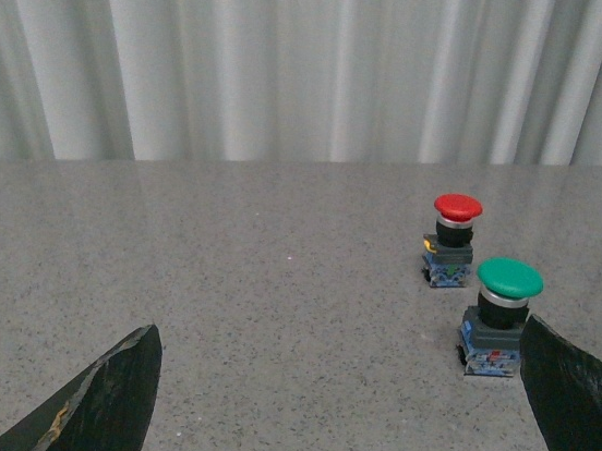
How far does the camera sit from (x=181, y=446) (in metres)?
0.243

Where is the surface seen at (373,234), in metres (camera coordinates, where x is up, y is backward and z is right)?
(-0.010, -0.472, 0.078)

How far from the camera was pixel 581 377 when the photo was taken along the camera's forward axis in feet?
0.260

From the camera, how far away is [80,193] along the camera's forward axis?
566 millimetres

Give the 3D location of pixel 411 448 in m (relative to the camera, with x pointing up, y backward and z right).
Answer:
(-0.128, -0.244, 0.063)

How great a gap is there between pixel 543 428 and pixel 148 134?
0.669 metres

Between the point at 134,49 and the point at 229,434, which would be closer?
the point at 229,434

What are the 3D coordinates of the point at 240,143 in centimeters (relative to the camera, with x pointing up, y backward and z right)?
(12.6, -67.4, -9.3)

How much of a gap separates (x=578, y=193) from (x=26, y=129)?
2.718 ft

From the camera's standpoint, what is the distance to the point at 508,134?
0.666 meters

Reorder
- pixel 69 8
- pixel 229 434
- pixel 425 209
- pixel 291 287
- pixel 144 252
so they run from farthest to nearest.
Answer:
pixel 69 8, pixel 425 209, pixel 144 252, pixel 291 287, pixel 229 434

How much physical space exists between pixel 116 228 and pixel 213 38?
1.012ft

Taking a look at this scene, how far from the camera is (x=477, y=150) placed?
0.695 m

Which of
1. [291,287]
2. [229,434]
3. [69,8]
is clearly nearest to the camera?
[229,434]

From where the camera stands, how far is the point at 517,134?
2.193 ft

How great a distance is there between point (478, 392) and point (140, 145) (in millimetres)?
582

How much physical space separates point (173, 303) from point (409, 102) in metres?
0.472

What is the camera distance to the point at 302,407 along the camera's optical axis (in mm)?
268

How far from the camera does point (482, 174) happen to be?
2.114 feet

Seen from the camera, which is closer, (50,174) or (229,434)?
(229,434)

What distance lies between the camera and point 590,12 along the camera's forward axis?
593mm

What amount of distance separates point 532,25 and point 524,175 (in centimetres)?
20.2

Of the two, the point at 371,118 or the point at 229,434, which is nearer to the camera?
the point at 229,434
